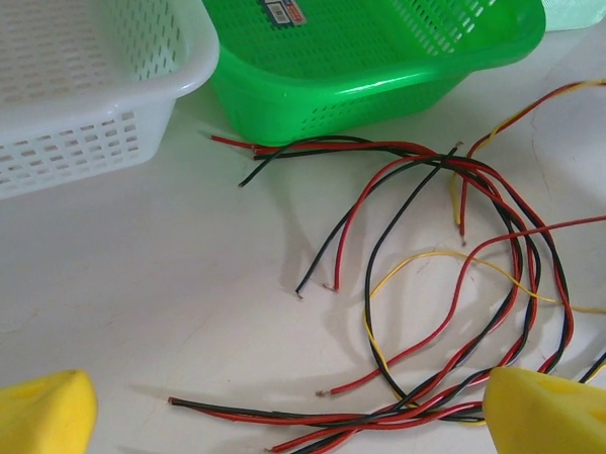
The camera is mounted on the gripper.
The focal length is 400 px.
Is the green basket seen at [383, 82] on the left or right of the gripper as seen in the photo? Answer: Right.
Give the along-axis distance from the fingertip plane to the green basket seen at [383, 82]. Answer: Roughly 7.0 inches.
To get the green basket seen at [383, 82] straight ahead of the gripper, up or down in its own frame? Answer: Up.
